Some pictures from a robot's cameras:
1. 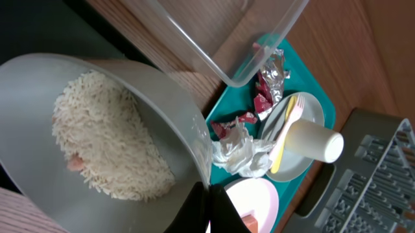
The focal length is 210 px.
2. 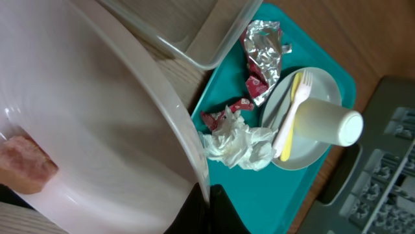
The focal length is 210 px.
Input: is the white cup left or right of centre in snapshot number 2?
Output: right
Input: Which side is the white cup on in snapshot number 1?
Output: right
